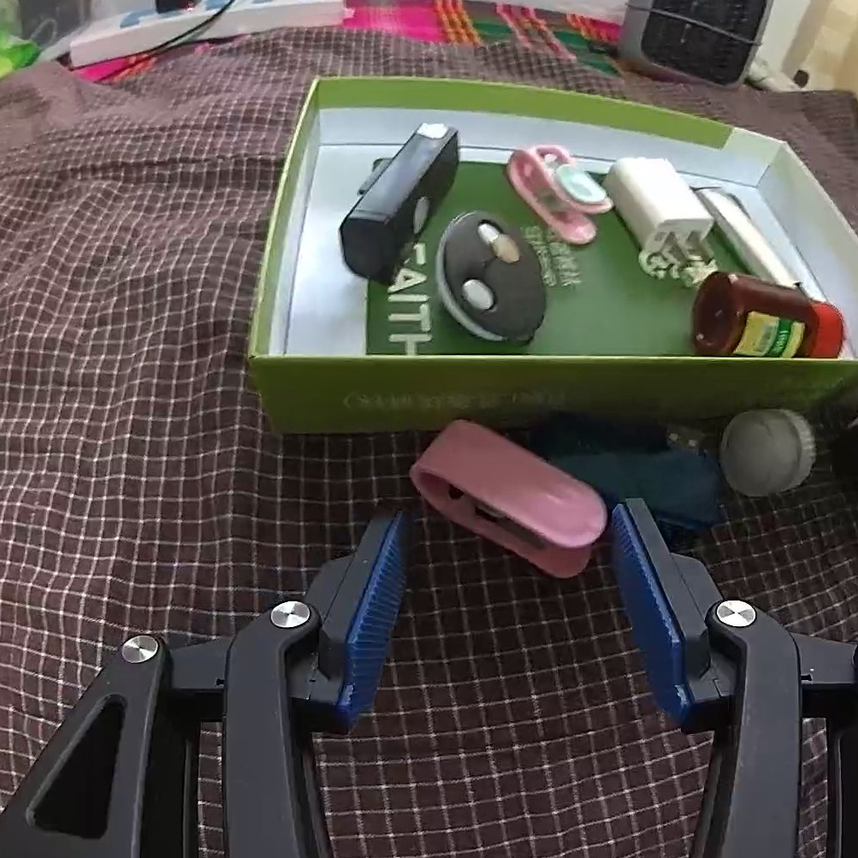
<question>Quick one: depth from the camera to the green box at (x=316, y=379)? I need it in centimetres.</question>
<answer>11.4</answer>
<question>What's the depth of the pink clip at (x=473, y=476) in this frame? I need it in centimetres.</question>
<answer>12.0</answer>
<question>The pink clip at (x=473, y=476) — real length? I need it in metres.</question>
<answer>0.045</answer>
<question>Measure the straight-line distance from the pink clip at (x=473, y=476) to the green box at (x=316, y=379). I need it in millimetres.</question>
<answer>42</answer>
